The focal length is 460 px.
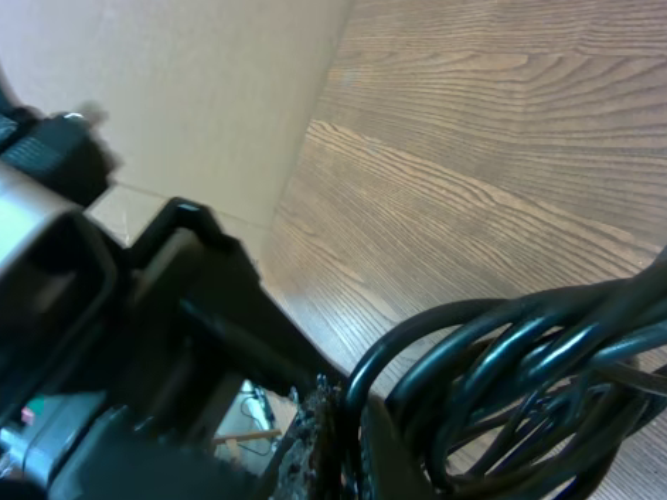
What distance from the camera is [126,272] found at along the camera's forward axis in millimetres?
139

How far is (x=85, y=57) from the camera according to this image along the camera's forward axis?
0.707 m

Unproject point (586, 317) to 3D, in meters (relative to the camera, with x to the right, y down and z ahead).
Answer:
(0.046, 0.012, 0.082)

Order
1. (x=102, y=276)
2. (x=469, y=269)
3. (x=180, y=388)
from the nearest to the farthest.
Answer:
(x=102, y=276), (x=180, y=388), (x=469, y=269)

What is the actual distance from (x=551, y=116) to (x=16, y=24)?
723 millimetres

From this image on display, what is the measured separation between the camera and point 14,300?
8.2cm

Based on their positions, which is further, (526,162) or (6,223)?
(526,162)

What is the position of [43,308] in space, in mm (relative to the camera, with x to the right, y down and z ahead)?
(-58, 12, 94)

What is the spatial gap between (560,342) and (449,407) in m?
0.024

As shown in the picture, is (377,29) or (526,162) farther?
(377,29)

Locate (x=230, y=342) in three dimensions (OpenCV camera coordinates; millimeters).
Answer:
(-29, 26, 134)

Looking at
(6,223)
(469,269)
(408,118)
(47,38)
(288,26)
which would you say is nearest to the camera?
(6,223)

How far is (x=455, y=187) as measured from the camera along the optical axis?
0.460 meters

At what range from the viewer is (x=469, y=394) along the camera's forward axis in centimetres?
8.7

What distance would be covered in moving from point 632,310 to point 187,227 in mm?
126

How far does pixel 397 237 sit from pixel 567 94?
9.01 inches

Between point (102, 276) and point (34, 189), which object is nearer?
point (34, 189)

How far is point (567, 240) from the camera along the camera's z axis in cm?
33.9

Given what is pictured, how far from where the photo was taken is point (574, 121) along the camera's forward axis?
1.169 feet

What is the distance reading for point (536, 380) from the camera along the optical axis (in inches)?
3.35

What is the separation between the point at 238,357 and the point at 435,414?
0.075 m

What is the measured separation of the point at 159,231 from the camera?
14.7 cm

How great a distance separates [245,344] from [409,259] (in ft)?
1.255
